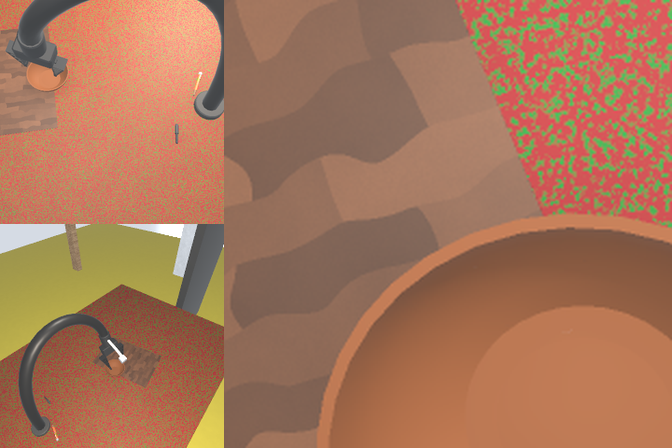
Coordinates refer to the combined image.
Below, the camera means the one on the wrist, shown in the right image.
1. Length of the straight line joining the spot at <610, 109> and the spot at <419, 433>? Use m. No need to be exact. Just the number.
0.10
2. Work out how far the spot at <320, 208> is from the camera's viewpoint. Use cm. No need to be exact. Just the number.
22
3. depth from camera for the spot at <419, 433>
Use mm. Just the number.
212
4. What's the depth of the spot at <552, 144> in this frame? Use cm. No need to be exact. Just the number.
21
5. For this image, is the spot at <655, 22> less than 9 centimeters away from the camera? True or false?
False.
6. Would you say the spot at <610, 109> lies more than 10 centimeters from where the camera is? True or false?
True.
